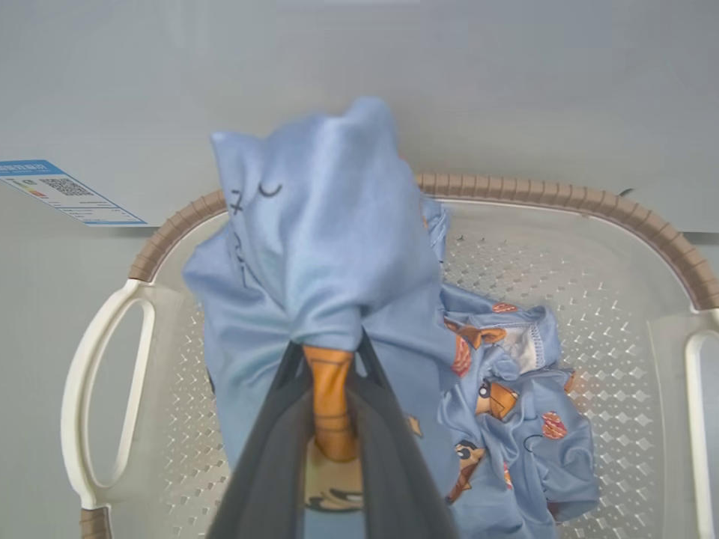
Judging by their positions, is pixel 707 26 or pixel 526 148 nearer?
pixel 707 26

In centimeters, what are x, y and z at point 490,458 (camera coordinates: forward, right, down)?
(21.7, 7.7, 11.2)

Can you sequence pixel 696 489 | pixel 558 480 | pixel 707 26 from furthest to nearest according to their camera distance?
pixel 558 480 → pixel 696 489 → pixel 707 26

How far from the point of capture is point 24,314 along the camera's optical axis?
0.315 m

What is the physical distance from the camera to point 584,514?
0.223 metres

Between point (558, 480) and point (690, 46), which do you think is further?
point (558, 480)

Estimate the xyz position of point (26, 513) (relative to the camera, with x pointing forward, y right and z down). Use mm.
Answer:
(268, -286, 211)

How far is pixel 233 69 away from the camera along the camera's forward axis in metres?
0.156

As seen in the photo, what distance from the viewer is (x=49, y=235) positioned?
0.339 m

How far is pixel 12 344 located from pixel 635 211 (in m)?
0.487

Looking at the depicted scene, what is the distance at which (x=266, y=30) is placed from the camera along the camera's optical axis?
5.37 inches

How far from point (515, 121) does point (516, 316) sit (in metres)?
0.151

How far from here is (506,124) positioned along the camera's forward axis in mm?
182

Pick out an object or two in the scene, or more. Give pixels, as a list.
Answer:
- blue QR sticker (58,192)
- basket (564,196)

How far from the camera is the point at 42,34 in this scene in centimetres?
14.3

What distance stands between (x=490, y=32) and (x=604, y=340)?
0.191 m

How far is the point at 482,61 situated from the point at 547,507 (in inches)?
9.65

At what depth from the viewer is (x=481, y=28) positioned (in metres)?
0.133
